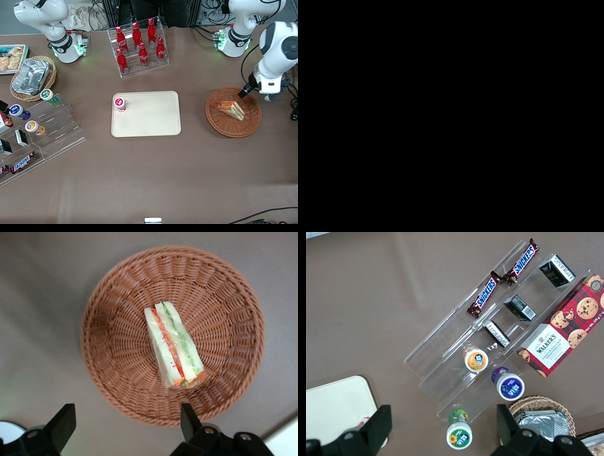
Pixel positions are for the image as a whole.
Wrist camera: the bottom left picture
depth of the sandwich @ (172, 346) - 0.240 m
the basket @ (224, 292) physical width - 0.286 m
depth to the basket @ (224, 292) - 0.285 m
